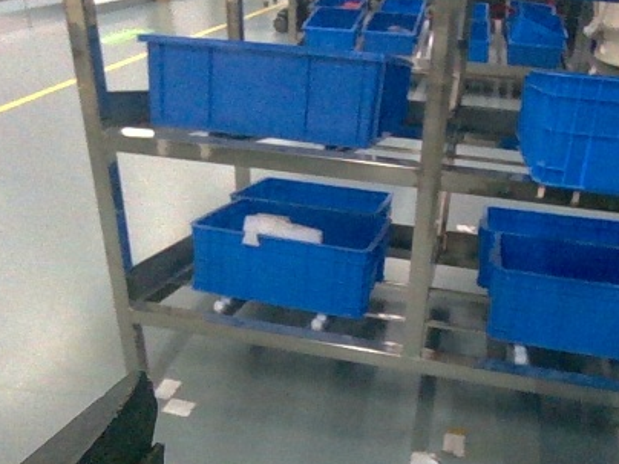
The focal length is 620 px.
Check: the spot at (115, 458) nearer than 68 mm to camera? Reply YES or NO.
NO.
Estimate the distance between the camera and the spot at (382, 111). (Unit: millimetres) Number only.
1183
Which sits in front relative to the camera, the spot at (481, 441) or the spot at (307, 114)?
spot at (307, 114)
